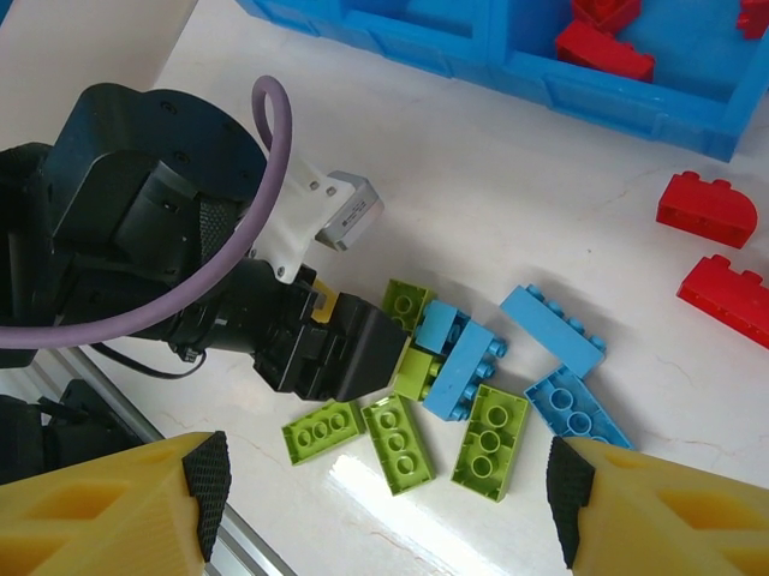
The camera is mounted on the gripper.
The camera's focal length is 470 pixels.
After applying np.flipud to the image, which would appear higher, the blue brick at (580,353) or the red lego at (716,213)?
The blue brick.
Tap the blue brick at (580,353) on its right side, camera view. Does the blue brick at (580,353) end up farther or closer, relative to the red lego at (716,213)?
Farther.
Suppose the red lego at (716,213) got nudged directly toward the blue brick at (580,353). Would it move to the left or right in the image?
Left.
